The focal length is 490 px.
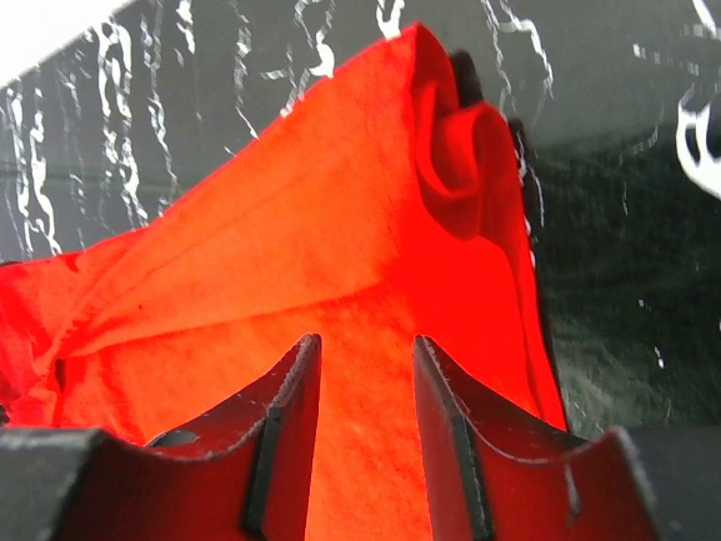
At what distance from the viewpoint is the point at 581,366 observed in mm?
161

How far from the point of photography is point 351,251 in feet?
0.62

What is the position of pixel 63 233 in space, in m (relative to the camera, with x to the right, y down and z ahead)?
(-0.233, -0.029, 0.386)

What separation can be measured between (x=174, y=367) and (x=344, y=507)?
14.1 cm

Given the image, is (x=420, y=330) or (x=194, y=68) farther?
(x=194, y=68)

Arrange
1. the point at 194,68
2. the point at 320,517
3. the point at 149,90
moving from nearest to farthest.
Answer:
the point at 320,517
the point at 194,68
the point at 149,90

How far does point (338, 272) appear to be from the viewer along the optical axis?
199 mm

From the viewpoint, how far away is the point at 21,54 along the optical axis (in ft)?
1.29

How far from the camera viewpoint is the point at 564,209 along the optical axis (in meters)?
0.16

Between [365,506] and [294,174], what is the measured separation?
15.3cm

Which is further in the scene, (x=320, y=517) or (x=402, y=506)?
(x=320, y=517)

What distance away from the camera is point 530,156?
0.17 m

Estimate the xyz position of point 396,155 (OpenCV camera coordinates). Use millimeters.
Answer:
(11, -36, 153)

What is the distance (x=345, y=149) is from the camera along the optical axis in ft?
0.58

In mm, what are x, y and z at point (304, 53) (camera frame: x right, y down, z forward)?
(-25, -97, 220)

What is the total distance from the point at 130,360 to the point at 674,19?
34.3 cm

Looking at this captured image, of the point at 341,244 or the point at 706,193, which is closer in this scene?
the point at 706,193

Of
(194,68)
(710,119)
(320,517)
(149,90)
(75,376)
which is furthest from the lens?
(75,376)

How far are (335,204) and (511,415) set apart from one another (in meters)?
0.12

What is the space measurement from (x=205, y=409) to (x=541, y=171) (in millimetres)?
229

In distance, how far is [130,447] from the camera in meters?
0.04

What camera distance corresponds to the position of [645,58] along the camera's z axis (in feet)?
0.47

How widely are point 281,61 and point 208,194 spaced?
7.2cm
